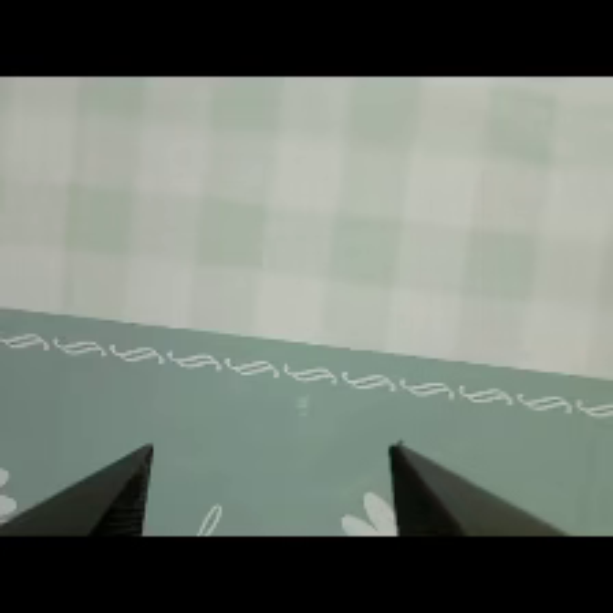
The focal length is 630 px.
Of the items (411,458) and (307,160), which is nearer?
(411,458)

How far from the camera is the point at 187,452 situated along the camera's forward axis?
38.9 centimetres

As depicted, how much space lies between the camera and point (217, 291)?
0.384 meters

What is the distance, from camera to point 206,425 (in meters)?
0.388

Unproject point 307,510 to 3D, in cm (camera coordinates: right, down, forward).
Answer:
(2.6, 10.6, 39.2)

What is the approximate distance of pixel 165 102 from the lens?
1.233 feet

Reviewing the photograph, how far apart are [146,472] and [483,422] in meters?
0.266

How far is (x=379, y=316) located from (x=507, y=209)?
10.0 centimetres

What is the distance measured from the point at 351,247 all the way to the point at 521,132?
4.77 inches

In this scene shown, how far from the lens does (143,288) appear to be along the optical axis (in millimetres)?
384

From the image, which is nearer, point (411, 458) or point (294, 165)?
point (411, 458)

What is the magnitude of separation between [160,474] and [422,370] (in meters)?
0.175

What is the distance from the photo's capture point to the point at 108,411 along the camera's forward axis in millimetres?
387

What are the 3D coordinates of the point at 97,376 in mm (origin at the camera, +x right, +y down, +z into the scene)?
(-104, 22, 387)

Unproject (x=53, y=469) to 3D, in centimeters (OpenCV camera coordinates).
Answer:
(-13.2, 8.0, 38.9)

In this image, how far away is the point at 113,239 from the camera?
38.2 centimetres

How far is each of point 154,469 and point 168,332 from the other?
0.281 ft

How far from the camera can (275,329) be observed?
386 millimetres

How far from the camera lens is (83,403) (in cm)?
38.7

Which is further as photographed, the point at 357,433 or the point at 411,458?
the point at 357,433

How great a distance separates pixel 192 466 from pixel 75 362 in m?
0.097
